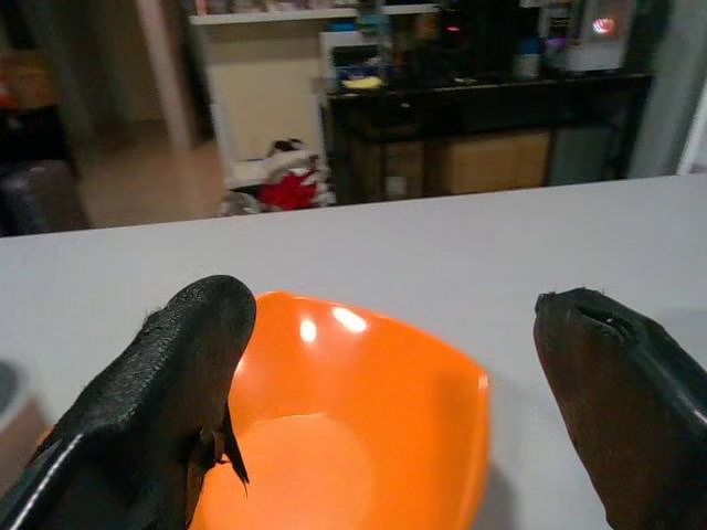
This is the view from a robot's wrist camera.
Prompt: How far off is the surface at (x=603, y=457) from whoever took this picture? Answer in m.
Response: Roughly 0.078 metres.

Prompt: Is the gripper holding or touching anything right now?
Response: The left finger overlaps the rim of the orange bowl and may be touching it, but the bowl isn't clamped between the two fingers.

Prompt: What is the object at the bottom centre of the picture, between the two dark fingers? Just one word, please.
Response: Bowl

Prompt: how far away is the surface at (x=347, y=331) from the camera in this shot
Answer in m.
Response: Around 0.286 metres.

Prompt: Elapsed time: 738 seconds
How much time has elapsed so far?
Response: 738 seconds

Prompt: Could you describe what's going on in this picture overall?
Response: Two dark gripper fingers reach in over a pale tabletop, with a glossy piece of orange tableware near the left one. Behind the table is a blurry indoor room with a dark piece of furniture, cardboard boxes and a heap of fabric-like items on the floor.

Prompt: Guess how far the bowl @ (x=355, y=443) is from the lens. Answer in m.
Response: It's roughly 0.261 metres from the lens.

